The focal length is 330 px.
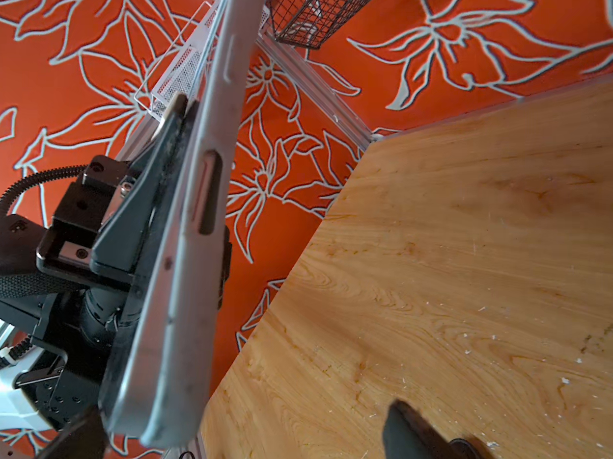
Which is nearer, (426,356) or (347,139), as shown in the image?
(426,356)

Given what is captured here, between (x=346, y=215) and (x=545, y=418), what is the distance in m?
0.462

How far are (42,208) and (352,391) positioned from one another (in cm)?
62.9

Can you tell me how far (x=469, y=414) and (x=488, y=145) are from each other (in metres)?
0.354

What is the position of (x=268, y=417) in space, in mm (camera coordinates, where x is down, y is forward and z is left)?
(281, 524, 64)

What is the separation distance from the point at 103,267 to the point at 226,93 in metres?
0.109

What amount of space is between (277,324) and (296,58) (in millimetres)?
555

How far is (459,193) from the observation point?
51.8 centimetres

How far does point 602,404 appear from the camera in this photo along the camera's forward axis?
28.3 cm

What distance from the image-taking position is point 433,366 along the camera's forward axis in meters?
0.388

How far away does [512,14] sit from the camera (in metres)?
0.482

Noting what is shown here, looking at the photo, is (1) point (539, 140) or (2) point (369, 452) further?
(1) point (539, 140)

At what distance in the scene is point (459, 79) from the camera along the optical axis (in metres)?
0.603

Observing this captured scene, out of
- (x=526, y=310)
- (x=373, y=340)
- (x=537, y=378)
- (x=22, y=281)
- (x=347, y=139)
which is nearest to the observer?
(x=22, y=281)

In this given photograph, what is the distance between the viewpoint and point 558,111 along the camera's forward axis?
1.577ft

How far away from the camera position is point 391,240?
0.566 metres

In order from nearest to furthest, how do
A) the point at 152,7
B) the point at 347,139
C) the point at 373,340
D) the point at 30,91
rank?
the point at 373,340 < the point at 30,91 < the point at 152,7 < the point at 347,139

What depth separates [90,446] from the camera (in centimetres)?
7.5

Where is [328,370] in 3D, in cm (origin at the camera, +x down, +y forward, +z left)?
(19.2, 49.2, -2.7)

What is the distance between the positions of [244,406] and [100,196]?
522 mm

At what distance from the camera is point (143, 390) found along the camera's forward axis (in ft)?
0.194

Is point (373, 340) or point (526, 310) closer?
point (526, 310)

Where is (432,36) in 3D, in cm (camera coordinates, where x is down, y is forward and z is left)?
(-28.3, 56.2, -18.9)
